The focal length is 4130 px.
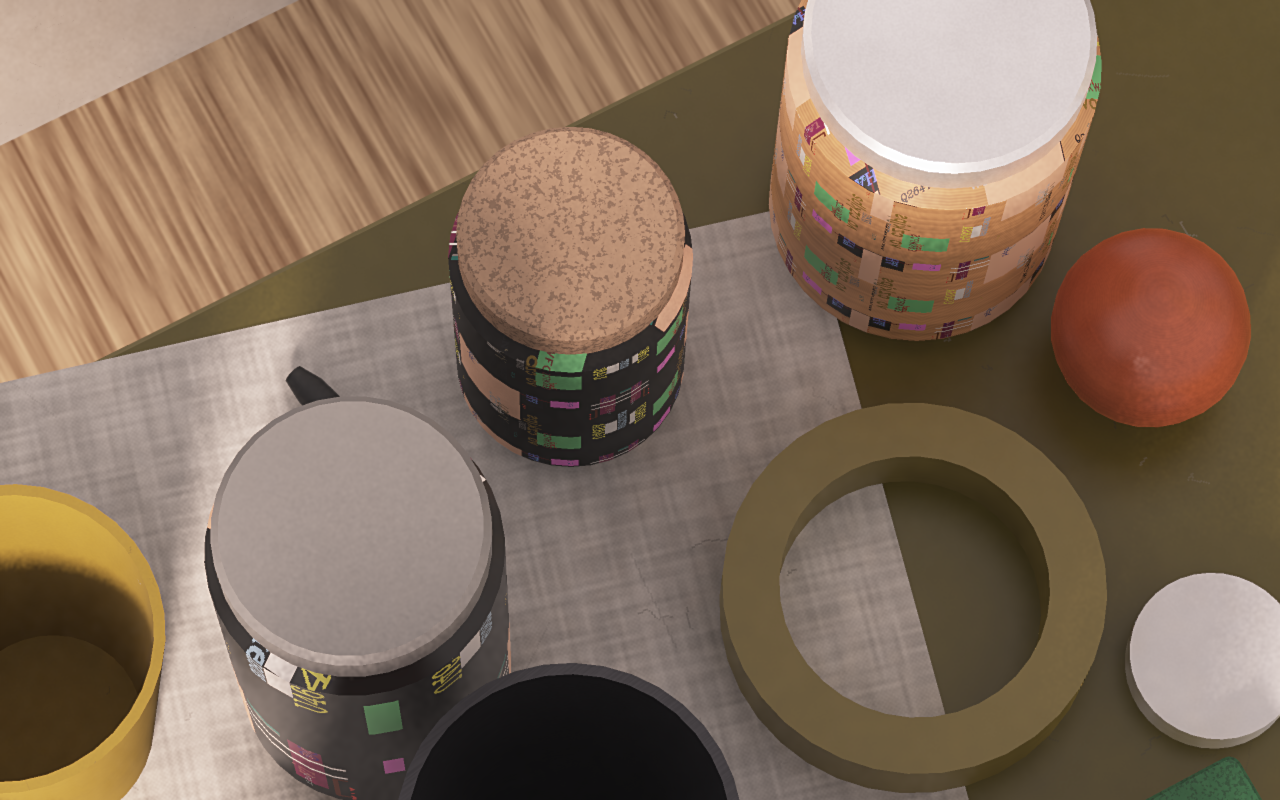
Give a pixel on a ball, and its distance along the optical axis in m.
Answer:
(1150,327), 1.150 m

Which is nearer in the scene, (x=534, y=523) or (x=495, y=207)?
(x=495, y=207)

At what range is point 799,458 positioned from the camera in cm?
116.9

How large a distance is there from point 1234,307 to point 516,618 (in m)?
0.221

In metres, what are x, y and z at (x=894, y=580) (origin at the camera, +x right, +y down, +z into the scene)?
(0.073, 0.052, 1.183)

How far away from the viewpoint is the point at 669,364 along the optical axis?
3.758 ft

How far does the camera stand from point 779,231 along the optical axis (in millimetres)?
1195

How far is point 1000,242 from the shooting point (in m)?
1.133

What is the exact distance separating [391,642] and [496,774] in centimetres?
9.7

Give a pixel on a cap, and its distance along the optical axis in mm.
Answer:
(1207, 660), 1166 mm

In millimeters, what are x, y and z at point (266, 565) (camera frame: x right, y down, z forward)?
(-93, 41, 1027)

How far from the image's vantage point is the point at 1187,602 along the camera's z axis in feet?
3.842

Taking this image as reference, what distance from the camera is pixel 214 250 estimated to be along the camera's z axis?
6.291ft

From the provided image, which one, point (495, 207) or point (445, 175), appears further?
point (445, 175)

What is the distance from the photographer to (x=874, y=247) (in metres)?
1.136

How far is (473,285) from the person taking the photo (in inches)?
43.02

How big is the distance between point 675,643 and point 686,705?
1.8 centimetres

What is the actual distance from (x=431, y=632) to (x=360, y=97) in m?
0.945

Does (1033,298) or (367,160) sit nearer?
(1033,298)
